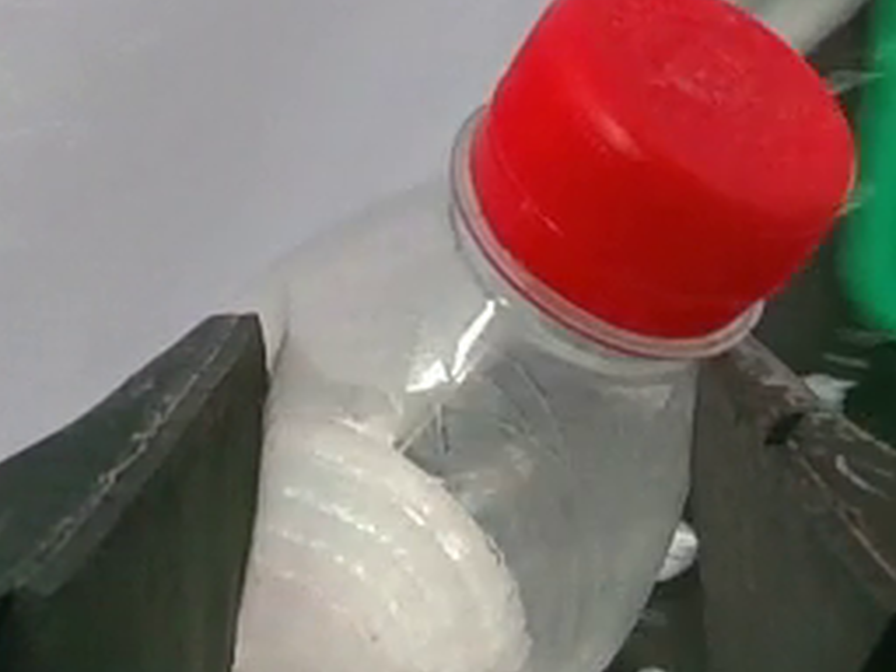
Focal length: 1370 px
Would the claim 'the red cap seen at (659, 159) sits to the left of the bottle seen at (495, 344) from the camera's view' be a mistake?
yes
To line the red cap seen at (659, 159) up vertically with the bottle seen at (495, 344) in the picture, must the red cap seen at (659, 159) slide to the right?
no
